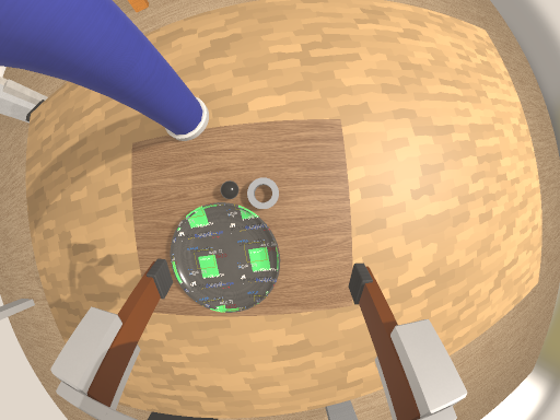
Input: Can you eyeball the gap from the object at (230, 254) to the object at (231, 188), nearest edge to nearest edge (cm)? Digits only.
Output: 0.8
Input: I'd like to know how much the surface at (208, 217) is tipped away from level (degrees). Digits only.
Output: 24
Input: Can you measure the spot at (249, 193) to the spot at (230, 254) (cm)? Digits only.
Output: 11.8
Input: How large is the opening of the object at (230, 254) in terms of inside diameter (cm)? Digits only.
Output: 19.7
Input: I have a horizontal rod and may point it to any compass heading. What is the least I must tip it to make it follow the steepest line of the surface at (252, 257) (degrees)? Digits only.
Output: 0
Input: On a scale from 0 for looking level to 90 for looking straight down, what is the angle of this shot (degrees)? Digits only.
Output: 88
